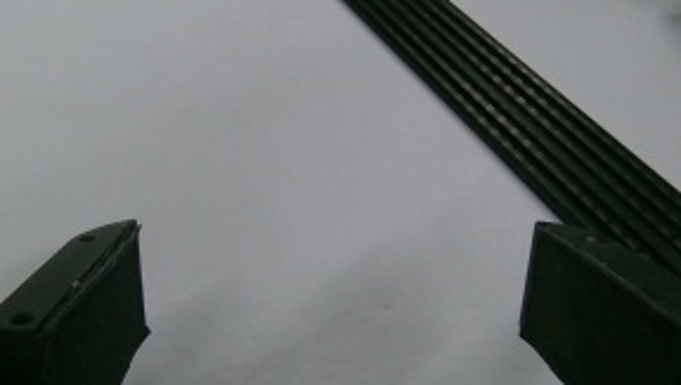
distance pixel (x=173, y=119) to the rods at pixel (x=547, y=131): 107 mm
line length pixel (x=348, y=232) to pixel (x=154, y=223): 49 mm
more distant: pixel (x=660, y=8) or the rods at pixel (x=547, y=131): pixel (x=660, y=8)
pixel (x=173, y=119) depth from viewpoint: 142 mm
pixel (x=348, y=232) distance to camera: 133 mm
